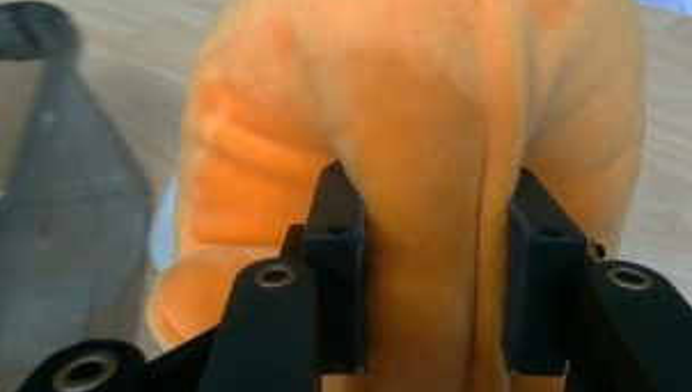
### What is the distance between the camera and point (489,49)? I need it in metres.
0.083 metres.

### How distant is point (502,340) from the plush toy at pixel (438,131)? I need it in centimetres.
3.8 centimetres.

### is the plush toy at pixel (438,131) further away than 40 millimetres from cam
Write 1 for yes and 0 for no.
1

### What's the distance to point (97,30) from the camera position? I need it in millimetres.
421 millimetres.

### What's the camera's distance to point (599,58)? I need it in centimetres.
9.6 centimetres.

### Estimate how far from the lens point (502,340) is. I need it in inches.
3.4 inches.

